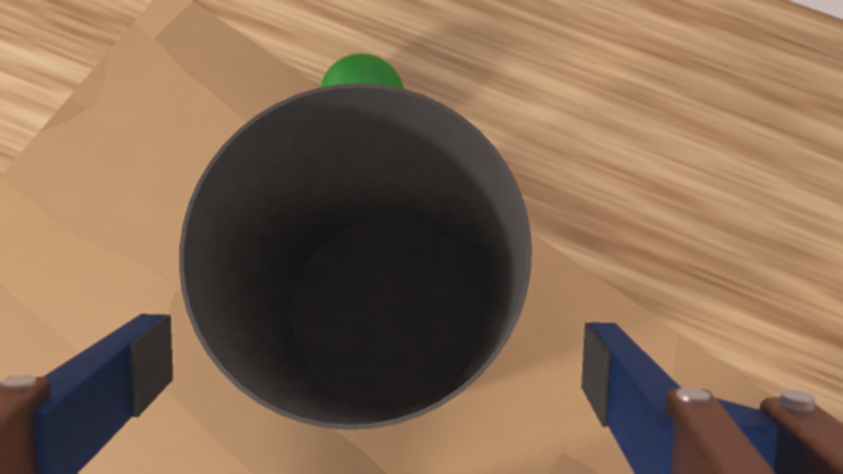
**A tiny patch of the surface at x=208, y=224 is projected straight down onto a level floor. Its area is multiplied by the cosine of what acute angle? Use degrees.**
Approximately 90°.

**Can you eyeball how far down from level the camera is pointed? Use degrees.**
Approximately 77°.

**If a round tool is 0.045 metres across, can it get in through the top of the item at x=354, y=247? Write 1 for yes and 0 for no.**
1

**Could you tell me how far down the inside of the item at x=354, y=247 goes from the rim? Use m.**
Approximately 0.142 metres.

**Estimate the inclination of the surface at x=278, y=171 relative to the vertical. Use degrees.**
Approximately 1°.

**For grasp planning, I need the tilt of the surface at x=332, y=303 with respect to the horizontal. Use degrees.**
Approximately 0°.

